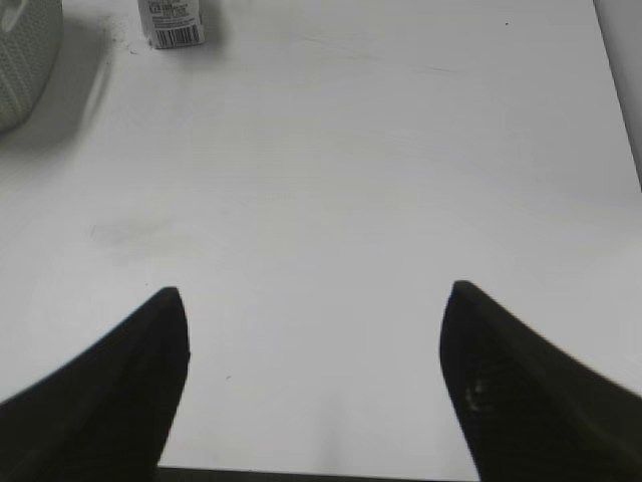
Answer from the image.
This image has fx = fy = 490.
In this image, the depth of the point at [324, 114] is roughly 38.4cm.
In camera coordinates, the point at [582, 92] has a depth of 41.9cm.
The point at [595, 398] appears at a camera distance of 7.2cm.
Comparing the point at [386, 186] with the point at [409, 35], the nearer to the camera is the point at [386, 186].
The range from the camera to the point at [121, 295] is 30.8cm.
From where the picture was taken, the point at [213, 342] is about 30.1cm away.
The 3D distance between the point at [386, 186] and the point at [595, 398] comes to 29.4cm.
